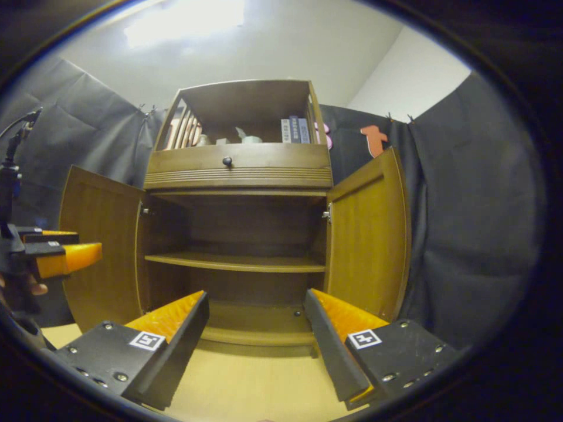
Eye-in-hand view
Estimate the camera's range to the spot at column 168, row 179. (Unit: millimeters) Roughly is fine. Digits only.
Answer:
485
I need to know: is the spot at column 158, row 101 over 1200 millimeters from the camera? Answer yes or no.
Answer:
Yes
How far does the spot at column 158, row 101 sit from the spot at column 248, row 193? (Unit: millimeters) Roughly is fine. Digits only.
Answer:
2616
